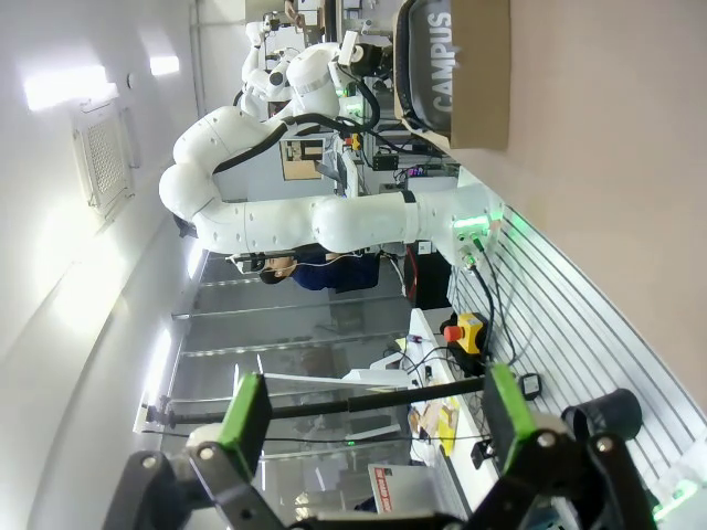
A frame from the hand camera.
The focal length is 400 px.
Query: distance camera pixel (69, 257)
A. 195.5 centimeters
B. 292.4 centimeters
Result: A. 195.5 centimeters
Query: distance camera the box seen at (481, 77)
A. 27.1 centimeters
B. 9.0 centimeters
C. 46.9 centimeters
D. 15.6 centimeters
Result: C. 46.9 centimeters
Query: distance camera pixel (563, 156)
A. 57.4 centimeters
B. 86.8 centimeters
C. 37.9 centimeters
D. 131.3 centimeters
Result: C. 37.9 centimeters
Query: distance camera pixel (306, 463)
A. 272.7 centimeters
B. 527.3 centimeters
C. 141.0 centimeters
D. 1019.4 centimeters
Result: A. 272.7 centimeters
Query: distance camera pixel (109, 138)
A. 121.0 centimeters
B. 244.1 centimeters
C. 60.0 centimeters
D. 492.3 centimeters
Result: B. 244.1 centimeters
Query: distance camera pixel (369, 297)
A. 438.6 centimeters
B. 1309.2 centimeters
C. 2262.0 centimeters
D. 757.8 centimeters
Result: A. 438.6 centimeters
